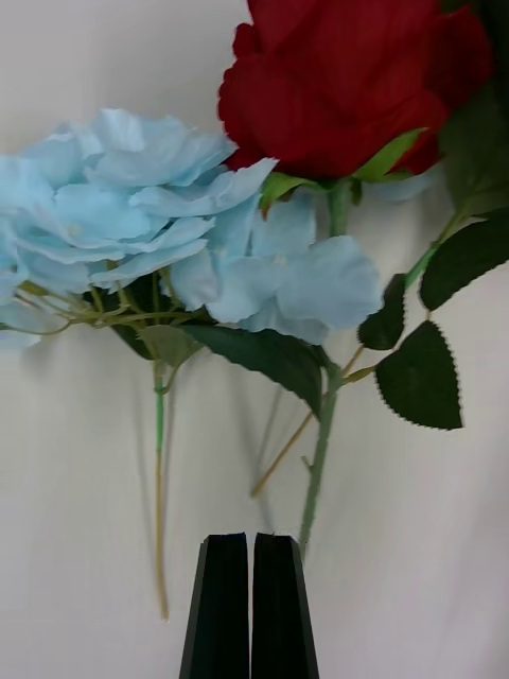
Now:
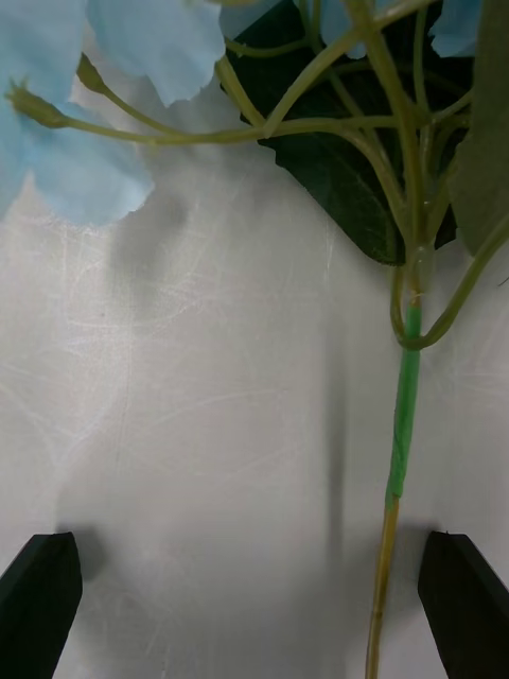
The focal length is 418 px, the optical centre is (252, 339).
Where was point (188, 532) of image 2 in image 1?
[71, 470]
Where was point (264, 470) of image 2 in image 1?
[106, 440]
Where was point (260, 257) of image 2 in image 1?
[97, 348]
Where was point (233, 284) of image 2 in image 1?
[85, 360]
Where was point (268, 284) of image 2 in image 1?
[102, 360]
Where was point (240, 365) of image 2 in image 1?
[91, 395]
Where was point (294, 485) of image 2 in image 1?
[121, 445]
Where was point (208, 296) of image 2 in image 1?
[73, 366]
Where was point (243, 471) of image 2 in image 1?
[96, 441]
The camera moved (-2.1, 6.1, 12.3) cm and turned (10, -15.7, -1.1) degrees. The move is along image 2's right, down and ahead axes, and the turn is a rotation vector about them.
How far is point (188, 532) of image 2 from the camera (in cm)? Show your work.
Same point in image 1: (71, 470)
Lens distortion: small
With the camera's turn undone = (71, 470) rotated by (-10, 15.7, 1.1) degrees = (185, 539)
Shift in y = 539 - 532 = 7 px, too small to triangulate
Depth by eye ≈ 10.4 cm
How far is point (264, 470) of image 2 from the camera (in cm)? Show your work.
Same point in image 1: (106, 440)
Lens distortion: small
With the camera's turn undone = (106, 440) rotated by (-10, 15.7, 1.1) degrees = (219, 512)
Shift in x = 219 - 264 = -45 px
Pixels from centre = 219 - 252 = -33 px
Depth = (focal length × move right - pixels from centre × move ahead) / shift = (418 × (-2.1) - (-33) × 12.3) / (-45) = (-877.8 - (-405.9)) / (-45) = -471.9 / (-45) = 10.5 cm
